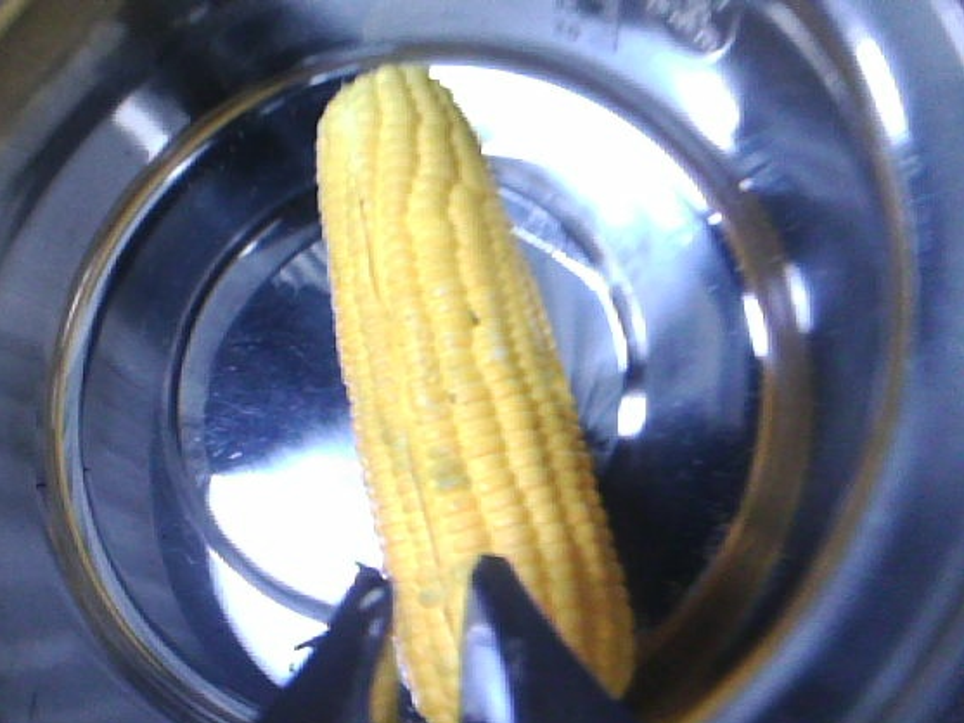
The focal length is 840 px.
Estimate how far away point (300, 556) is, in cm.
21.9
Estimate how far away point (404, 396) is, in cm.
16.3
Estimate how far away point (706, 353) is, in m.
0.201
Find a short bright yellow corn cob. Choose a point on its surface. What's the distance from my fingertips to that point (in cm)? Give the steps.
Where the fingertips would meet: pixel (423, 627), depth ~ 11.7 cm
Short bright yellow corn cob: pixel (471, 445), depth ~ 15.5 cm
Forward = object depth - fingertip depth = 15.5 - 11.7 = 3.8 cm
Right of the fingertips ~ 0.9 cm
Down from the fingertips ~ -2.3 cm
Straight-line distance = sqrt(forward**2 + right**2 + down**2) = sqrt(3.8**2 + 0.9**2 + (-2.3)**2) = 4.5 cm
